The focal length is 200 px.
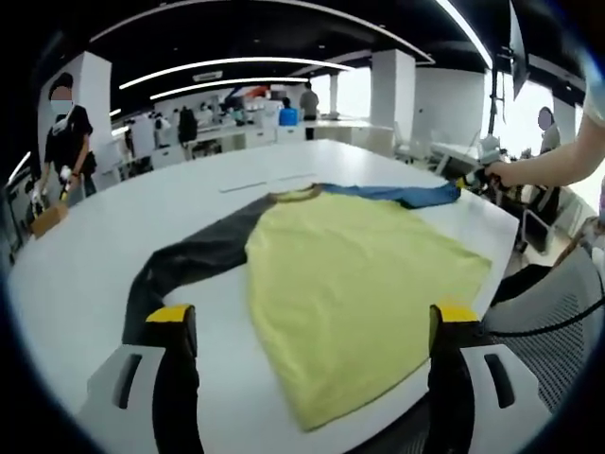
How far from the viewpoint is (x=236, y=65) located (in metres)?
3.955

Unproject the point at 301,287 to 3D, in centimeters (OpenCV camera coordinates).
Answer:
(-1.3, 7.7, 23.6)

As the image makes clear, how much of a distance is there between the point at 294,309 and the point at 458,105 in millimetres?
4916

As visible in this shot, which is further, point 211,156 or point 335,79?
point 335,79

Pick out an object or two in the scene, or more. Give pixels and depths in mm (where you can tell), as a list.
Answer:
- round white table [85, 255]
- yellow long-sleeved shirt [351, 284]: 239 mm

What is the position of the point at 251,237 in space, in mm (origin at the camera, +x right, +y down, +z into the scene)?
(-98, 24, 320)

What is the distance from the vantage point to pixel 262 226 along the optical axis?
13.75 inches

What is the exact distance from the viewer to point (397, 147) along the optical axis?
3.252m

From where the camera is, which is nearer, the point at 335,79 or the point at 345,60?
the point at 345,60

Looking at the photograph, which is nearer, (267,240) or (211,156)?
(267,240)

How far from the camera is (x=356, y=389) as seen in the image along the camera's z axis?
130 millimetres

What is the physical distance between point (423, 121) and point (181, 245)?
5.131 m

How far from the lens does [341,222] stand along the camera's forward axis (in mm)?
358

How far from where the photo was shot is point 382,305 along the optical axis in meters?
0.209

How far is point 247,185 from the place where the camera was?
1.756ft

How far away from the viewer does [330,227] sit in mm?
347

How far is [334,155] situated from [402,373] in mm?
817

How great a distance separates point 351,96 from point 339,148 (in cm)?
499.0
